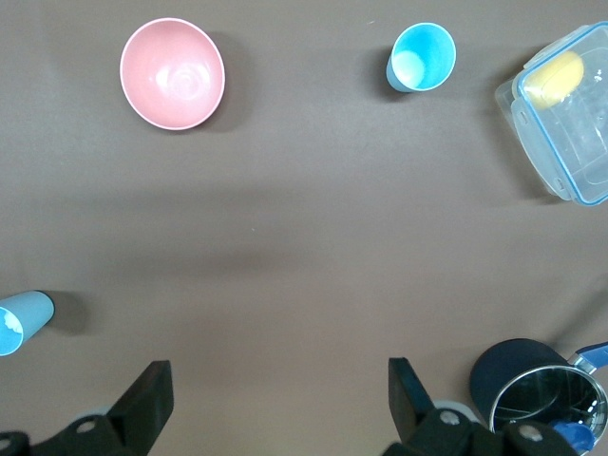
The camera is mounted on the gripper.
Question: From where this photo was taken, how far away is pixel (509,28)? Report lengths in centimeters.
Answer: Somewhere near 49.7 cm.

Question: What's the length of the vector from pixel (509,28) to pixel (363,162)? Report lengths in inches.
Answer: Roughly 10.5 in in a straight line.

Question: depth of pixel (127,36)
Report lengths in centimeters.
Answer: The camera is 50.3 cm from pixel (127,36).

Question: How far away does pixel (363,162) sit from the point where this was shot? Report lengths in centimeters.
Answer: Roughly 53.8 cm from the viewpoint.

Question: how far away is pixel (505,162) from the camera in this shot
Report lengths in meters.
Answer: Looks like 0.537 m.

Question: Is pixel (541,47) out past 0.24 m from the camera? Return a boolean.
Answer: true

